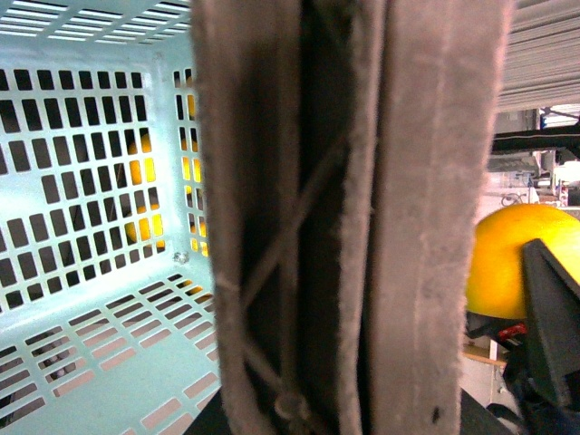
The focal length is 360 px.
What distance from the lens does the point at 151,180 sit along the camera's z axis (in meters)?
0.308

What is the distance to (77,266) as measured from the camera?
273mm

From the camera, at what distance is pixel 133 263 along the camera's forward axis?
0.997ft

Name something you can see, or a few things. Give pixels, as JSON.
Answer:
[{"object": "handle", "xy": [362, 218]}]

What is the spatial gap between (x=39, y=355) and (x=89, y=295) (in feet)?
0.171

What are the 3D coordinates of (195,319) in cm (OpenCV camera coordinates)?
(-8.8, 9.1, 33.8)

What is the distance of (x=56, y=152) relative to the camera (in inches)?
10.09

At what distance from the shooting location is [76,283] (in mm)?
277

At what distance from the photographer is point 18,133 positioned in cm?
22.7

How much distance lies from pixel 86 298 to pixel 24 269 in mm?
47

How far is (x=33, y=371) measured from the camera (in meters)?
0.284

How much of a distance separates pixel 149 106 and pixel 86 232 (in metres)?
0.110

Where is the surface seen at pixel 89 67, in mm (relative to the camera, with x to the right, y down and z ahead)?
(-133, -103, 238)

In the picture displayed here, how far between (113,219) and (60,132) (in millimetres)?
83

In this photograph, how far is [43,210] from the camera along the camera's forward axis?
253 mm
